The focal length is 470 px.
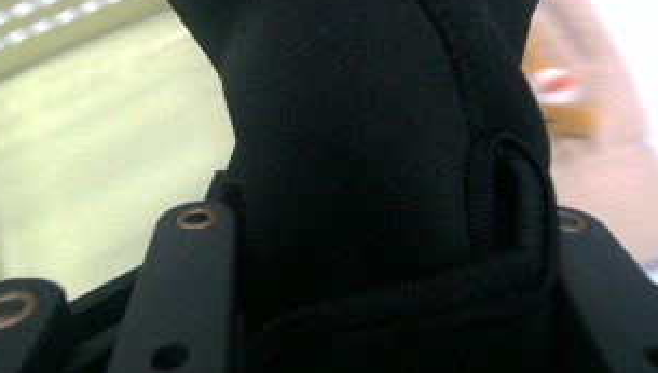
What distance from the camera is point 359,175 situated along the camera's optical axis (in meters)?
0.072

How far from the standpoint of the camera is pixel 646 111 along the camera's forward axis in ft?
0.793

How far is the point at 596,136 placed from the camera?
0.785 feet

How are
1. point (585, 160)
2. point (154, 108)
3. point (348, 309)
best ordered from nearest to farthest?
point (348, 309)
point (585, 160)
point (154, 108)

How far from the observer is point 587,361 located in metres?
0.058

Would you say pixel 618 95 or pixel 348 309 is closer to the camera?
pixel 348 309

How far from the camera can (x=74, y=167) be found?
0.250 meters

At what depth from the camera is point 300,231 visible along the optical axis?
7.6cm

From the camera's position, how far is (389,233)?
0.071 metres

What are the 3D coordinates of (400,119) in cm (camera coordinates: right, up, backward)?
(1.1, 1.0, -7.1)

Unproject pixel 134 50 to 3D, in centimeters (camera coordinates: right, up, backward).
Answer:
(-11.4, 8.0, -26.9)

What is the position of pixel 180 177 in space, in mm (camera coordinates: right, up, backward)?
(-78, 5, -245)

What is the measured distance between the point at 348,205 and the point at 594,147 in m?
0.213

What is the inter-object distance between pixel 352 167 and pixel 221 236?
0.079 ft

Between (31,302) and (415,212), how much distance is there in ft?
0.178

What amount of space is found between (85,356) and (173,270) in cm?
1.6

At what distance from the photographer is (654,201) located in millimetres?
230

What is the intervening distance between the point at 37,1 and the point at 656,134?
1.090ft

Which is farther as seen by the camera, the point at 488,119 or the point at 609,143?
the point at 609,143

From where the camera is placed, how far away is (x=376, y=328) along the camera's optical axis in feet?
0.217

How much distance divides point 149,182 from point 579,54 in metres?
0.241

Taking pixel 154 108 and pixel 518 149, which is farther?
pixel 154 108

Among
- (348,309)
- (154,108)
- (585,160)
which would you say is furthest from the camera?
(154,108)
